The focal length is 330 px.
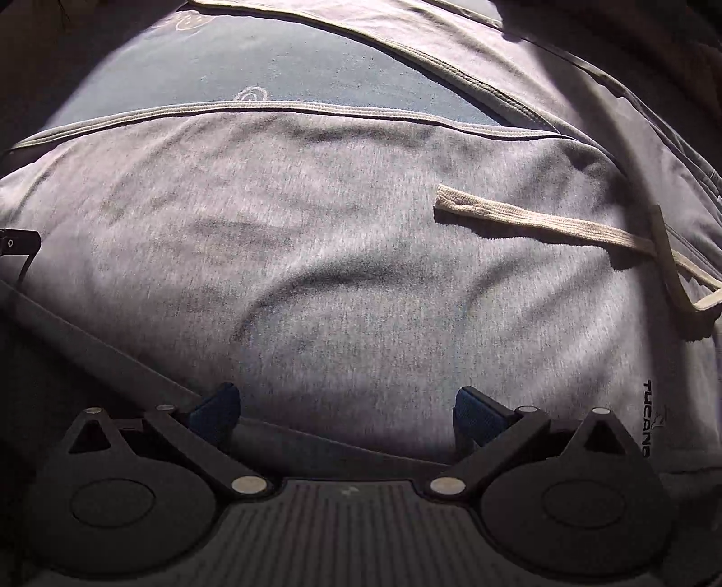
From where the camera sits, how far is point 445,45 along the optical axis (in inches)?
10.24

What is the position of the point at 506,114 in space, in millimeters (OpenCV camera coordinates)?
(125, -152, 215)

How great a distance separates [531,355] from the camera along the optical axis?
0.487 feet

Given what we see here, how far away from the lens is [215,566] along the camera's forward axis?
0.035m

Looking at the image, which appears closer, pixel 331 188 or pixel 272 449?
pixel 272 449

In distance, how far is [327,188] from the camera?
0.591 feet

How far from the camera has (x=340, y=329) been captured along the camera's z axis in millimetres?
153

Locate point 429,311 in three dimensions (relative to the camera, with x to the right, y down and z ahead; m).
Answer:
(0.038, 0.003, 0.157)

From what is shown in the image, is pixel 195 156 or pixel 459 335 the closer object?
pixel 459 335

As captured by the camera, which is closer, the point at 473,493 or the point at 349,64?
the point at 473,493

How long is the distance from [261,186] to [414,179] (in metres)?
0.090

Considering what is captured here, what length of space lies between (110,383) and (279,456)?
0.278 feet

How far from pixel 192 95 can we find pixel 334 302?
0.726 ft

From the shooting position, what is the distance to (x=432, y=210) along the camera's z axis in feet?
0.580

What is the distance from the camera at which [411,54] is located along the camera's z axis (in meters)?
0.236

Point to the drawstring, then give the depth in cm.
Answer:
(541, 224), 17.1 cm

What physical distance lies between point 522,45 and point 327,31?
0.241 meters

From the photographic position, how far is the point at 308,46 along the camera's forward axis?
0.799 ft
